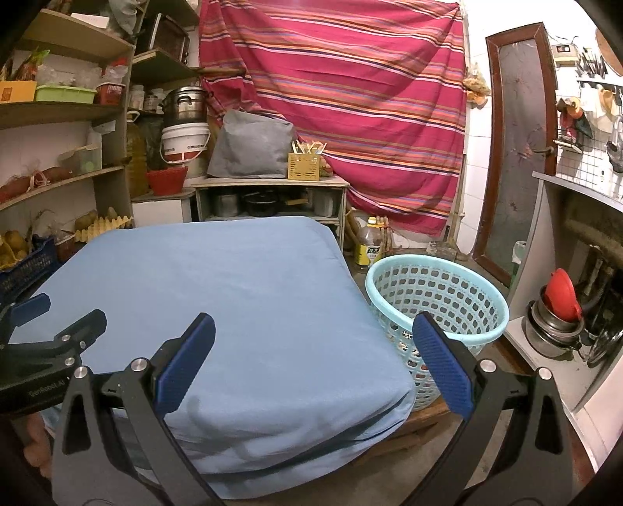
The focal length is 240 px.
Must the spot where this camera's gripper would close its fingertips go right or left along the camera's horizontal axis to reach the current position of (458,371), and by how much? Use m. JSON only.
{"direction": "right", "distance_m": 0.049}

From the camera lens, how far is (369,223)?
139.3cm

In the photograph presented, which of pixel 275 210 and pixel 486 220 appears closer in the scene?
pixel 275 210

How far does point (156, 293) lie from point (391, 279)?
425 millimetres

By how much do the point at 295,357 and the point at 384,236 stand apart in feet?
4.342

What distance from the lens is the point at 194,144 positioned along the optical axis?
3.779 feet

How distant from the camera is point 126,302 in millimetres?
302

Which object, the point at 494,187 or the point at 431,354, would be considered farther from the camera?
the point at 494,187

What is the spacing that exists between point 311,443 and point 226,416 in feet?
0.292

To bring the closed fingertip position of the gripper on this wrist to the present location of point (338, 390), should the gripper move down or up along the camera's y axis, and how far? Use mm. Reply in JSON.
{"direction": "down", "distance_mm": 106}

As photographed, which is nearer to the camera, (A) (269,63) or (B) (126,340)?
(B) (126,340)

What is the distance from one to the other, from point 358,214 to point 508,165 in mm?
1174

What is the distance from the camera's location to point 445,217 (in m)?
1.643

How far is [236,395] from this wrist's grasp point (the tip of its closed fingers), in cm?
14.7

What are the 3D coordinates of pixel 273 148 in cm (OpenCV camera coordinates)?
(-18.7, -48.8, 110.4)

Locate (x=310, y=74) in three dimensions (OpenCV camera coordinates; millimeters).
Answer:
(-4, -1057, 1187)

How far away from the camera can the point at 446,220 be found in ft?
5.454

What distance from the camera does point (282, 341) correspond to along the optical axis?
0.271 m

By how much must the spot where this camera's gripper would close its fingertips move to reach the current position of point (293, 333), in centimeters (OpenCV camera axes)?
(-2.3, 6.9, 15.5)

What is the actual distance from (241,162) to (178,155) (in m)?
0.390

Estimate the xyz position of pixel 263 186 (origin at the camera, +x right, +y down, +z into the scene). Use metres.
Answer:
(-0.253, -0.328, 1.230)

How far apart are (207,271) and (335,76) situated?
137.7cm

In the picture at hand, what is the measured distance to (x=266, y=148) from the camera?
3.613 feet

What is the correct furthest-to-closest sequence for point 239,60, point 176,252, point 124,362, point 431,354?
1. point 239,60
2. point 176,252
3. point 124,362
4. point 431,354

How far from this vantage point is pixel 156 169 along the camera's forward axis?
1.178 meters

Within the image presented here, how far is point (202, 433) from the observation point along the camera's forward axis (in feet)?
0.533

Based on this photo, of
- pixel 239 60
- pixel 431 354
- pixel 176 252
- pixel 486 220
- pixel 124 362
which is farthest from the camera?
pixel 486 220
